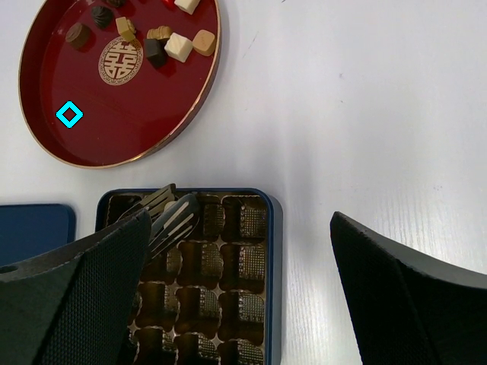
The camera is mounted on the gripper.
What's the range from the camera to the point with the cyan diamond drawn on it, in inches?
16.0 in
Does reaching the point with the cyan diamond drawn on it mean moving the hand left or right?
left
